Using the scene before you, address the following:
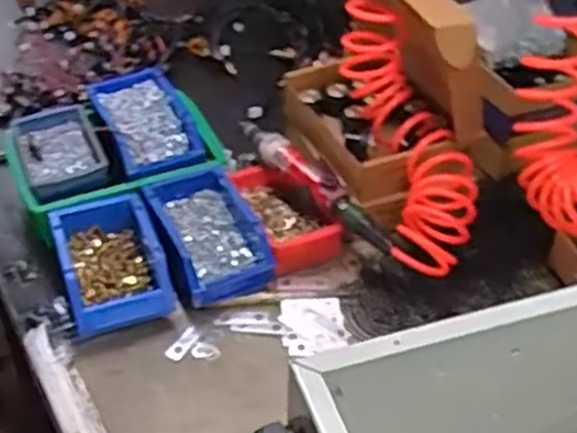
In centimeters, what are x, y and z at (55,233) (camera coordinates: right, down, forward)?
(-26.0, 1.9, 90.7)

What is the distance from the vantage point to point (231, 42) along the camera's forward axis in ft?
4.352

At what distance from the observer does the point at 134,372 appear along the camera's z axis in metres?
0.843

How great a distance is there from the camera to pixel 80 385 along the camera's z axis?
842mm

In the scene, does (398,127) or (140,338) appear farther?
(398,127)

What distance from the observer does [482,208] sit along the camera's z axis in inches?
39.46

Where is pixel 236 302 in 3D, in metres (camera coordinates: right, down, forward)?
(-0.058, 0.096, 0.914)

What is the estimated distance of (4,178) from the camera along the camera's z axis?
3.554 feet

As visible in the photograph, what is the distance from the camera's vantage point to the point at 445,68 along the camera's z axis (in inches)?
35.73

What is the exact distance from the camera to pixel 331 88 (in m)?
1.094

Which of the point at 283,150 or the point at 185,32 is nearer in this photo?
the point at 283,150

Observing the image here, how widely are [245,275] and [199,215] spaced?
11.2 centimetres

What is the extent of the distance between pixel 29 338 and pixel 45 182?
0.189 m

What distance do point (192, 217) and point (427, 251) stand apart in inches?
10.88

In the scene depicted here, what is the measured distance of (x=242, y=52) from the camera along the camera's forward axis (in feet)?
4.343

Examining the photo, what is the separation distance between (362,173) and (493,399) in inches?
12.34

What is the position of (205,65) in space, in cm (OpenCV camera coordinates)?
(-13.2, -24.0, 130.0)

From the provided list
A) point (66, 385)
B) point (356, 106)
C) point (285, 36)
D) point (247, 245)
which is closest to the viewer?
point (66, 385)

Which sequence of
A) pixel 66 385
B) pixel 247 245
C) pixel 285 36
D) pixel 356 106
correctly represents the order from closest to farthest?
1. pixel 66 385
2. pixel 247 245
3. pixel 356 106
4. pixel 285 36

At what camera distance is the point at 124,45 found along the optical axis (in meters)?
1.260

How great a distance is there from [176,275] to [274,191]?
16.9cm

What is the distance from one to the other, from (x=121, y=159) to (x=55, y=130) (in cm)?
12.8

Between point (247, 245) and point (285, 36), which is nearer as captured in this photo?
point (247, 245)
